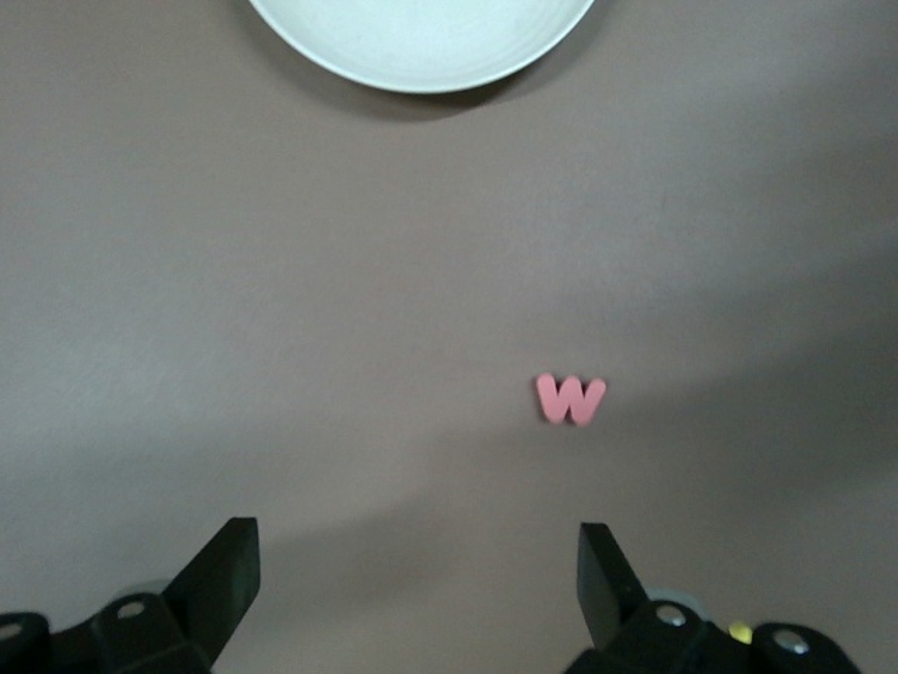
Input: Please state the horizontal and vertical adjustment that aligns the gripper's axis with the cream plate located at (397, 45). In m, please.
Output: left 0.019, then up 0.206
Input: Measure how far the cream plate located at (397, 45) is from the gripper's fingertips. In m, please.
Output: 0.247
